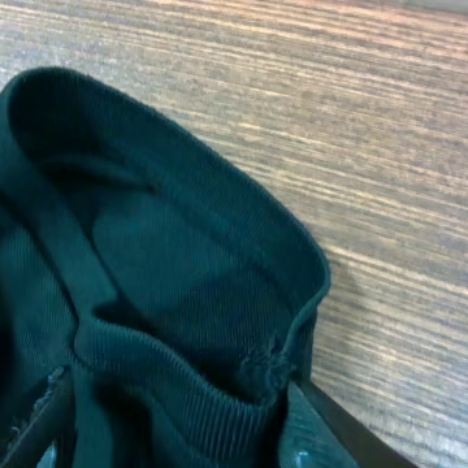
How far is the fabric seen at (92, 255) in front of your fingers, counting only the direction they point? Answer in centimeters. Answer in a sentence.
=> Looking down the gripper's axis, the fingertips are behind the fabric seen at (92, 255) by 4.3 cm.
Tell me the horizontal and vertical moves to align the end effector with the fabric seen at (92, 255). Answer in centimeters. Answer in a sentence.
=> Centering the claw on the fabric seen at (92, 255) means moving it 2.8 cm to the left and 1.1 cm up.
